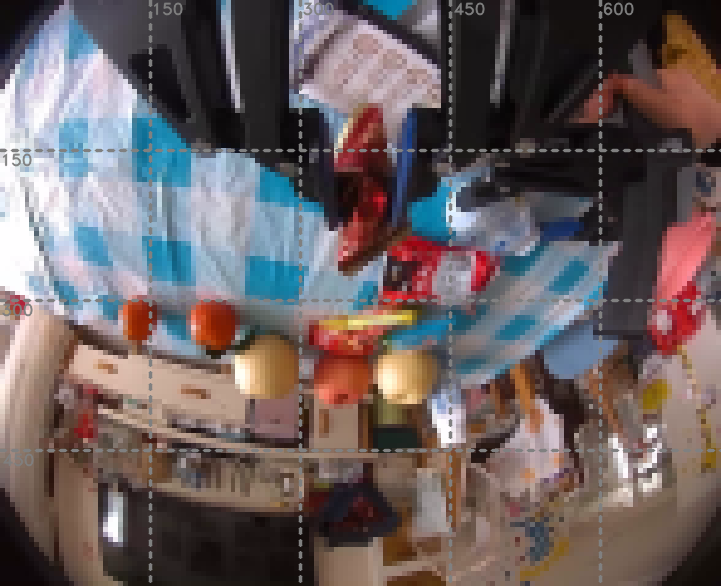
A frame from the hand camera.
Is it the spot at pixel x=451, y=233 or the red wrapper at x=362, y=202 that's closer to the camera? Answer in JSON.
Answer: {"result": "red wrapper at x=362, y=202"}
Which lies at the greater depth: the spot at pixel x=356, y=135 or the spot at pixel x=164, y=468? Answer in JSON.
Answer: {"result": "spot at pixel x=164, y=468"}
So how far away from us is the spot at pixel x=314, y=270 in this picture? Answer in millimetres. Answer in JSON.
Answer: {"result_mm": 249}
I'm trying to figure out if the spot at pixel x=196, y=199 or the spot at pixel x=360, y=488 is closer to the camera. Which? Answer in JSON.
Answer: {"result": "spot at pixel x=196, y=199"}
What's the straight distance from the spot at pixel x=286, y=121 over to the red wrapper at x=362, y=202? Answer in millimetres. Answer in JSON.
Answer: {"result_mm": 50}
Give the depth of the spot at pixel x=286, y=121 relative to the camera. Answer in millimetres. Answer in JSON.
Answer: {"result_mm": 62}
